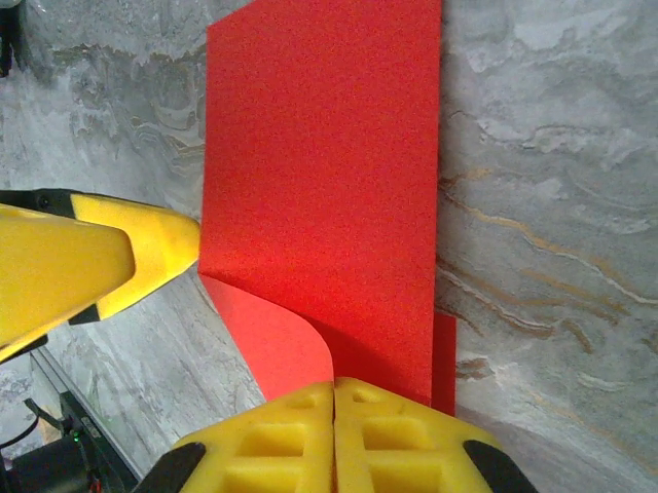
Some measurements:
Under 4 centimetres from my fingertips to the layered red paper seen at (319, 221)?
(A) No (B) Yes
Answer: (A) No
